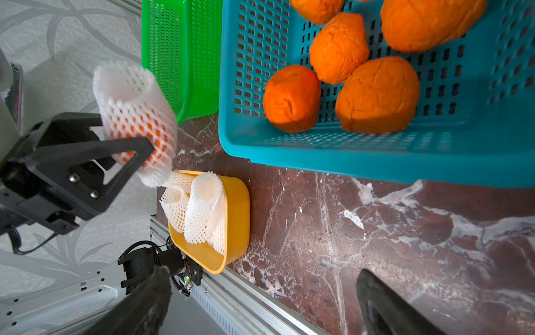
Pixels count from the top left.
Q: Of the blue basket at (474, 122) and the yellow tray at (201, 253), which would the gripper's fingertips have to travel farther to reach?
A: the yellow tray
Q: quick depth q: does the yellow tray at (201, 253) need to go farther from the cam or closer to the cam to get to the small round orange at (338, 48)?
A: closer
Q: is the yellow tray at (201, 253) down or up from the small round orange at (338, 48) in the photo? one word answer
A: down
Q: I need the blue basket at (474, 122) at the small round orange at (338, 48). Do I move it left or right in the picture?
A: left
